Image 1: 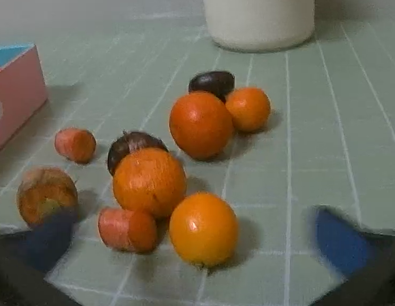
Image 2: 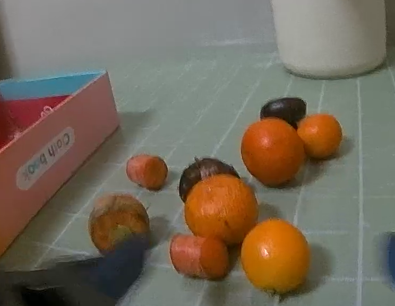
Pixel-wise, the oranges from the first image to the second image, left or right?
Right.

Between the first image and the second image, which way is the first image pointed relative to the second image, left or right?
Right.

